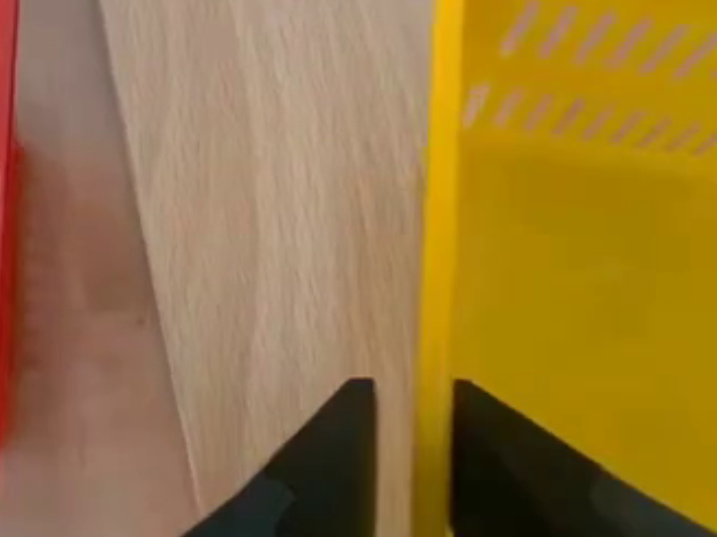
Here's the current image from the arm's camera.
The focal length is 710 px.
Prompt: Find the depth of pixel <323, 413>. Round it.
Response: 9 cm

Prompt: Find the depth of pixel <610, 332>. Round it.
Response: 17 cm

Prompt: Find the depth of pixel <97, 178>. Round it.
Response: 19 cm

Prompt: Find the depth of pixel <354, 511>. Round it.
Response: 7 cm

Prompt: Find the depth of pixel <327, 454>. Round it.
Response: 8 cm

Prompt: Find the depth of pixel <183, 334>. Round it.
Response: 15 cm

